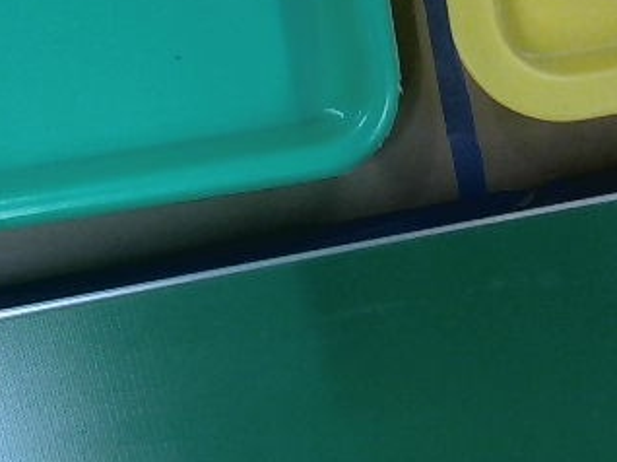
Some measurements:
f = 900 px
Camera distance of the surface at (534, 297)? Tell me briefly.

Roughly 25.5 cm from the viewpoint.

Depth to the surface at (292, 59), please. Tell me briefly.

I'd estimate 31.5 cm.

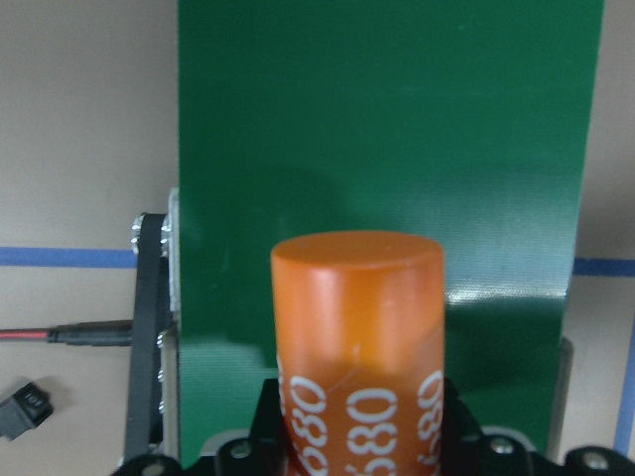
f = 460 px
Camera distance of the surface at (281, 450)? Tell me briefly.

Roughly 12.5 cm from the viewpoint.

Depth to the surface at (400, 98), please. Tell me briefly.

I'd estimate 16.3 cm.

